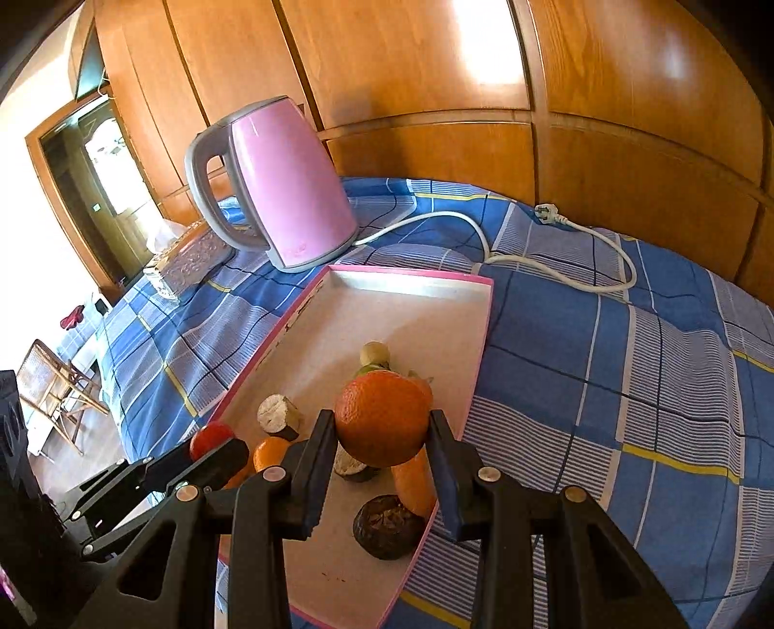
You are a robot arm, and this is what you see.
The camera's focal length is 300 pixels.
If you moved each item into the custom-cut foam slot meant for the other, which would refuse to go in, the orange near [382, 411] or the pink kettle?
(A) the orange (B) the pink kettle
B
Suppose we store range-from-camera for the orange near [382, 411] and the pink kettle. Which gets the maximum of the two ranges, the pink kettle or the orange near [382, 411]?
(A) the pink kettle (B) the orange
A
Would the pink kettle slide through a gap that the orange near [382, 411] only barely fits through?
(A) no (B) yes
A
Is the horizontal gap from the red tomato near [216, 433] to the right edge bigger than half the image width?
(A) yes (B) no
A
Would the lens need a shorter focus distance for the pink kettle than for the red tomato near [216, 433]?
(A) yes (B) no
B
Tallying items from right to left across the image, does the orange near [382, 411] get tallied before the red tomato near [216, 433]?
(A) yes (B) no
A
